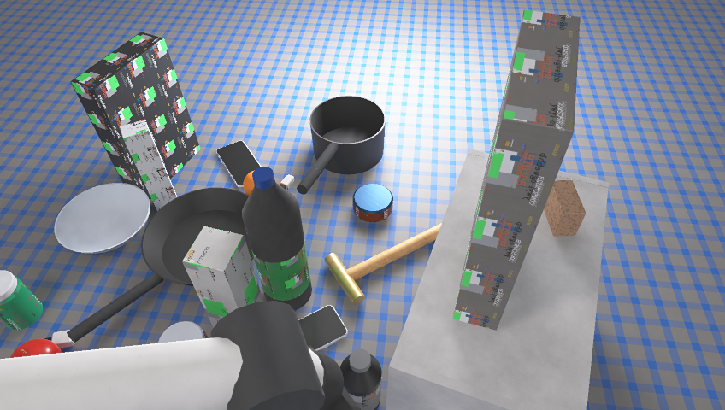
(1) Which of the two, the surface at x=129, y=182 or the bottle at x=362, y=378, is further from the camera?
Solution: surface at x=129, y=182
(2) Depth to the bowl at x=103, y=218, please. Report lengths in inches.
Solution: 42.5
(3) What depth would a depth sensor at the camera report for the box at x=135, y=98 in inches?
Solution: 38.9
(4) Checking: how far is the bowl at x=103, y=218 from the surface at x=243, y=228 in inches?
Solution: 11.9
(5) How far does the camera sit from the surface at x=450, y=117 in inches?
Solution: 51.0
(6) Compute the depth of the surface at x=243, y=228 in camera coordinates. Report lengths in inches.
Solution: 41.7
